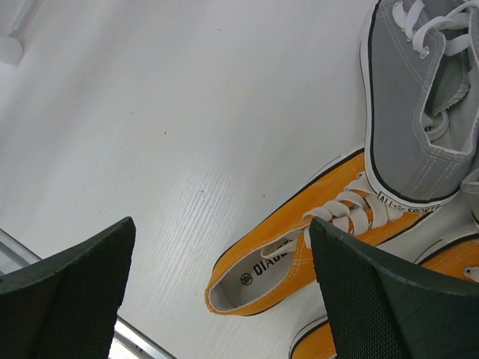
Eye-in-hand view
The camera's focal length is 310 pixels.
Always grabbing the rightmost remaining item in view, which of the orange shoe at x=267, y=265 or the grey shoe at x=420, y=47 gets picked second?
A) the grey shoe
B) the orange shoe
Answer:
B)
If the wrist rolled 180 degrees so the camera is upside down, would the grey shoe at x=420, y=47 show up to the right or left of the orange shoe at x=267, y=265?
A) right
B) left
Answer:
B)
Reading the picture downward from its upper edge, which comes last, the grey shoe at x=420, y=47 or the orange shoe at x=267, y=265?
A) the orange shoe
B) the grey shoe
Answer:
A)
